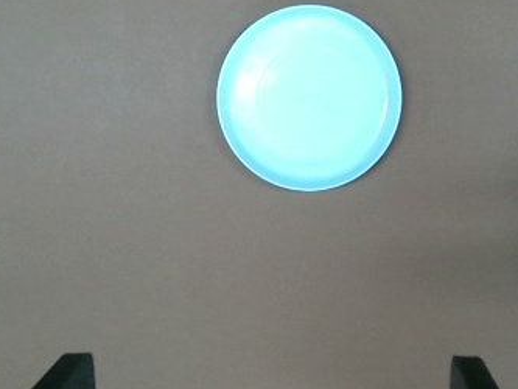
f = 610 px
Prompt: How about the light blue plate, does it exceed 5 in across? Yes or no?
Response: Yes.

